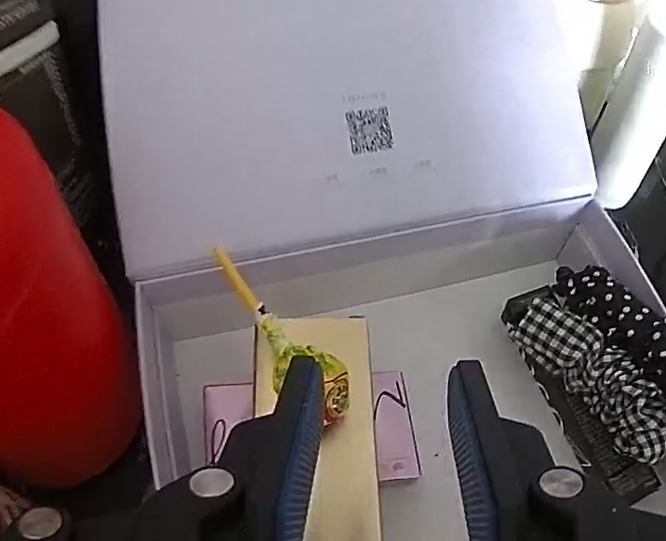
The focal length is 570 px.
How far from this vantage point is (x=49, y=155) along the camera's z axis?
235 mm

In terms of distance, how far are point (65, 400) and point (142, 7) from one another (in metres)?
0.165

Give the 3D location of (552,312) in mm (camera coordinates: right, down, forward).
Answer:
(96, 20, 238)

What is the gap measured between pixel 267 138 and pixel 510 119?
112mm

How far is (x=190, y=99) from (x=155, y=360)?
10.9 centimetres

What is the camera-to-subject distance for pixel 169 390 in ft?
0.772

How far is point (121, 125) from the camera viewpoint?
0.223 m

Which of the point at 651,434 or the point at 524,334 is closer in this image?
the point at 651,434

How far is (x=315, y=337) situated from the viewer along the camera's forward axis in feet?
0.707

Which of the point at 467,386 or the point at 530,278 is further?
the point at 530,278

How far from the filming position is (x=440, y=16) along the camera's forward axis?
24.2cm

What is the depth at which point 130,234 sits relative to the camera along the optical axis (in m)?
0.225

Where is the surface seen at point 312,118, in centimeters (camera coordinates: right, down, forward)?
(-0.9, -6.4, 23.5)

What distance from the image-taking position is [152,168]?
22.6 cm

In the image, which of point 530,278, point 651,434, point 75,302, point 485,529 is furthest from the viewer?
point 530,278

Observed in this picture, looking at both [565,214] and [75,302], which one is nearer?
[75,302]

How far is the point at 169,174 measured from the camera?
0.744ft

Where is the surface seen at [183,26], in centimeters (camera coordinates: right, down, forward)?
(-6.6, -10.4, 22.6)

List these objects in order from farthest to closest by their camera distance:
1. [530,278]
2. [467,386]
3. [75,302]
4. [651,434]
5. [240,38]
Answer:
[530,278]
[240,38]
[651,434]
[75,302]
[467,386]

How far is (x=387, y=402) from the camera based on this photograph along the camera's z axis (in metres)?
0.242

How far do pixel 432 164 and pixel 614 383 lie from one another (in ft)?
0.404

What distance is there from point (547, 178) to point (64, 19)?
0.757 ft

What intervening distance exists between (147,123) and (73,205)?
71mm
